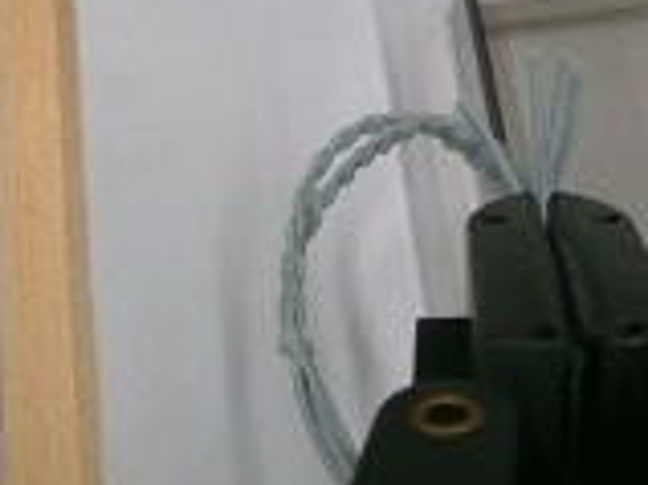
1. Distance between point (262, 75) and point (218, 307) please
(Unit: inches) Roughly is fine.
About 2 in.
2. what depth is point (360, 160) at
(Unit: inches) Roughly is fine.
About 7 in.
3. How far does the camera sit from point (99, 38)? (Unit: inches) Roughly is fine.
About 7 in.
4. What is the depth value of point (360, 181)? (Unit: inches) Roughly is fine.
About 7 in.
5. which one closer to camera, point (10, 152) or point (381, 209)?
Point (381, 209).
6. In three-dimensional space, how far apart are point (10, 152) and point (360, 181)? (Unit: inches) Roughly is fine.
About 3 in.
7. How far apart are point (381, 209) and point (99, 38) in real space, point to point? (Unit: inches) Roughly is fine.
About 3 in.
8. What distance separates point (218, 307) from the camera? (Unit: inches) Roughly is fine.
About 7 in.
